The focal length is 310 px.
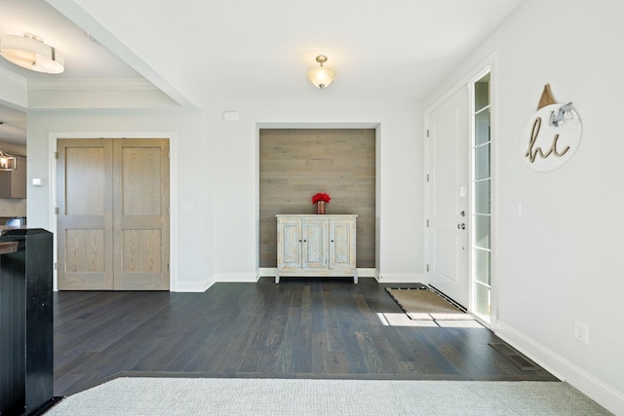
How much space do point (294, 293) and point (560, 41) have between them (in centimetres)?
340

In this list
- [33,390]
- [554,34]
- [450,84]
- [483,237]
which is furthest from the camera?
[450,84]

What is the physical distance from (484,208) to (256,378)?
250 centimetres

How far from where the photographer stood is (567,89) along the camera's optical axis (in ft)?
6.34

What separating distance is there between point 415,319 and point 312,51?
2813mm

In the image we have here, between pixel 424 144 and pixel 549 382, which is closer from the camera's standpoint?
pixel 549 382

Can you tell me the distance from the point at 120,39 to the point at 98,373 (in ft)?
7.68

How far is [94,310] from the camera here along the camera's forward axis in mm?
3283

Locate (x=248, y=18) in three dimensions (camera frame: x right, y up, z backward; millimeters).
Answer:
(-523, 1549, -2525)

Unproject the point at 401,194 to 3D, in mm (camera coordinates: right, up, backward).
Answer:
(1288, 197, -4449)

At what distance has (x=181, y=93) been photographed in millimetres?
3336

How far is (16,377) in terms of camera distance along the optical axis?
62.0 inches

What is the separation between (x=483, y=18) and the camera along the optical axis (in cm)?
253

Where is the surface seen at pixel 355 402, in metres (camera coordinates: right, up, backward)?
(0.24, -1.09, -1.72)

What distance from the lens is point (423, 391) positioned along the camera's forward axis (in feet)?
5.99

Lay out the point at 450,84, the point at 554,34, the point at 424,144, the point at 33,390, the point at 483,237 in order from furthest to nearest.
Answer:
the point at 424,144, the point at 450,84, the point at 483,237, the point at 554,34, the point at 33,390

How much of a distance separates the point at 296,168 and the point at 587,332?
3775 mm

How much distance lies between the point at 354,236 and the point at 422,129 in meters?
1.82

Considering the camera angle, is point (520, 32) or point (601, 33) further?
point (520, 32)

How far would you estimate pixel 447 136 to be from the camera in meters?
3.68

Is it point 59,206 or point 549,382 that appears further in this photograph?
point 59,206

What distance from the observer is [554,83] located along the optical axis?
6.70 feet

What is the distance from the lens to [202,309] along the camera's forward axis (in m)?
3.31
